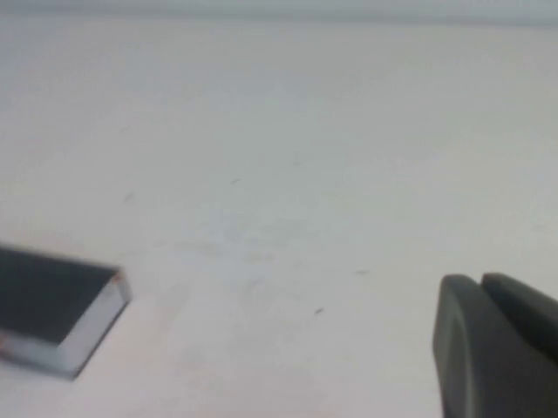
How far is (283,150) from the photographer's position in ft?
1.801

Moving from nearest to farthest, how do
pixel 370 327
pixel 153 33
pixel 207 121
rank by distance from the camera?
pixel 370 327 < pixel 207 121 < pixel 153 33

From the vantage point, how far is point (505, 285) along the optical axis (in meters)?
0.108

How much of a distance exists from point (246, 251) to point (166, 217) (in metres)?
0.094

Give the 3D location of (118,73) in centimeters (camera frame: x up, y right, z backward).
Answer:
(20.4, -22.1, -74.0)

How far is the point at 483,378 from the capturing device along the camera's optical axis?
0.232ft

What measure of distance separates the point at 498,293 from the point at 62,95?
2.332ft

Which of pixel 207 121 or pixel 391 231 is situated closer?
pixel 391 231

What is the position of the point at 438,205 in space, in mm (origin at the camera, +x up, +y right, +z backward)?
(13, 141, -462)

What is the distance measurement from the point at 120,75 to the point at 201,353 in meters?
0.493

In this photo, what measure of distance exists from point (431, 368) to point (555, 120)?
330 mm

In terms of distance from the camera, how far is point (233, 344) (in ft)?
1.233

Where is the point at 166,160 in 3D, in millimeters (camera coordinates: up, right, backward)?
(64, -117, -563)

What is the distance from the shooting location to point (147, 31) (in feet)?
2.772

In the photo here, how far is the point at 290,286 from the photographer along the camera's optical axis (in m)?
0.410

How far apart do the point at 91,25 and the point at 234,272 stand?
2.136 feet

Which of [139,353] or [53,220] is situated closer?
[139,353]

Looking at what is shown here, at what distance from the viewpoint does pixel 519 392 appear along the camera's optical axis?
0.066 metres

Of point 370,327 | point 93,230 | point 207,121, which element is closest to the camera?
point 370,327

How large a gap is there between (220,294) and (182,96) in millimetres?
344

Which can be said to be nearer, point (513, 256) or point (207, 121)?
point (513, 256)

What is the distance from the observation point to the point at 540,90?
0.585 meters

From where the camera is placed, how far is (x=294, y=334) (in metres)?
0.377
